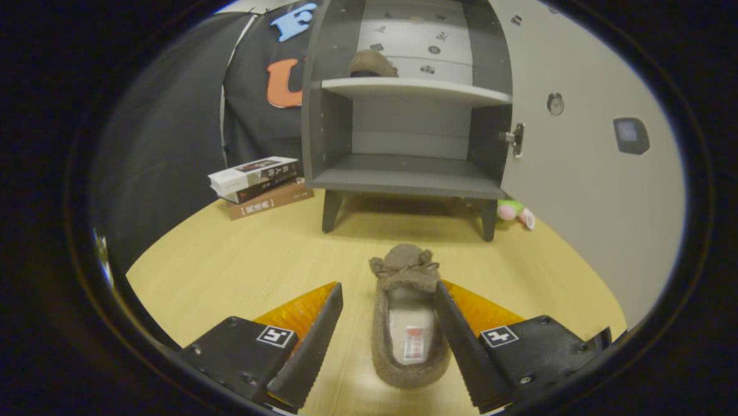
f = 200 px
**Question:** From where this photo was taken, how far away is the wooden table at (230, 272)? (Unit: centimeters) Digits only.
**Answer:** 25.1

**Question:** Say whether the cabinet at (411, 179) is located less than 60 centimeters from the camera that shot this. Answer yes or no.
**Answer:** Yes

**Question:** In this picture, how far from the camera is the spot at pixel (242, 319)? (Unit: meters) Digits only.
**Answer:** 0.070

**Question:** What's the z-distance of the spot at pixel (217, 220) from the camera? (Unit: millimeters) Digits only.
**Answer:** 394

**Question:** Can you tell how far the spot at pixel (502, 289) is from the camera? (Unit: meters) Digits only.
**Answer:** 0.217

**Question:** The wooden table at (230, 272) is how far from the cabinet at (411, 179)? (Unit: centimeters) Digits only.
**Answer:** 34.0

